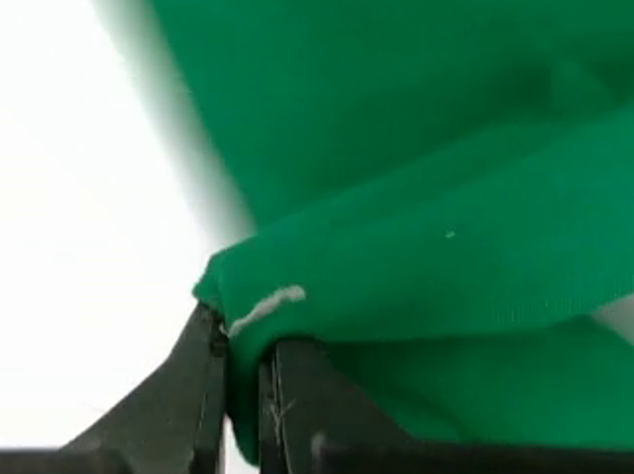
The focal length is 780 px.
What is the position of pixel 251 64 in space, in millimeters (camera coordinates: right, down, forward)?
(-25, -65, 286)

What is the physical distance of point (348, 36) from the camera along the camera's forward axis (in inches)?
10.70

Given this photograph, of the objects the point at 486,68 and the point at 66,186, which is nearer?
the point at 486,68

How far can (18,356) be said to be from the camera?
376 millimetres

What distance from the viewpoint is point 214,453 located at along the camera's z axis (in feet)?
0.263

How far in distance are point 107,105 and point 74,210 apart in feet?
0.171

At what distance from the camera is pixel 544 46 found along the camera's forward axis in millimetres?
254

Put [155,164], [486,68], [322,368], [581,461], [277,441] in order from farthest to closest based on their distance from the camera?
[155,164]
[486,68]
[322,368]
[277,441]
[581,461]

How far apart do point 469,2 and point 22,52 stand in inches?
7.97

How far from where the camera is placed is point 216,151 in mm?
301

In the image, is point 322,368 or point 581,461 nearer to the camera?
point 581,461

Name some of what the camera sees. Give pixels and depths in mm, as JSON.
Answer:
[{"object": "green t-shirt", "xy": [453, 91], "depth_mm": 266}]

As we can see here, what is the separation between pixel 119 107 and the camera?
33.1cm

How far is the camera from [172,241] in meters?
0.336

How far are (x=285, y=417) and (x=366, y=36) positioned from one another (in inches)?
8.01

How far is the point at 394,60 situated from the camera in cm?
26.9

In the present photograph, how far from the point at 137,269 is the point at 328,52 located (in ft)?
0.447

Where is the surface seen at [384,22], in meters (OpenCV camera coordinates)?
(0.023, -0.074, 0.267)
